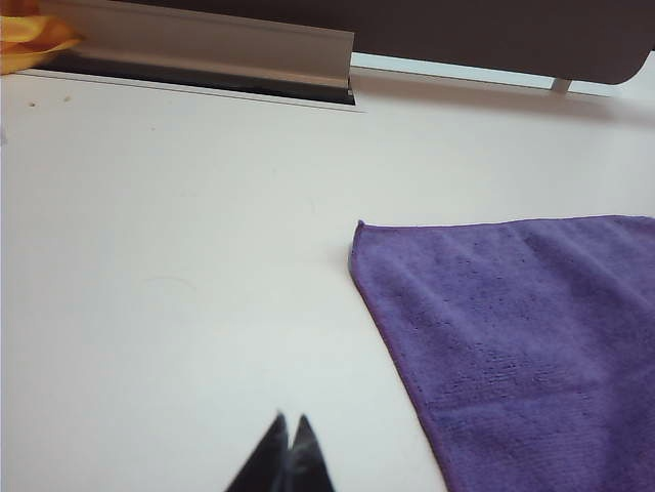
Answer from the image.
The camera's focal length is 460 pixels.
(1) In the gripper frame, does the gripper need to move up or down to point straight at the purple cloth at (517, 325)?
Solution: down
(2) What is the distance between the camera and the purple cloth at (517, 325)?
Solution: 26.8cm
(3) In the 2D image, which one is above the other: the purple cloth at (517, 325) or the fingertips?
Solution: the purple cloth at (517, 325)
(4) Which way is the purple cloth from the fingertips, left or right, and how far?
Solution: 11.2cm to the right
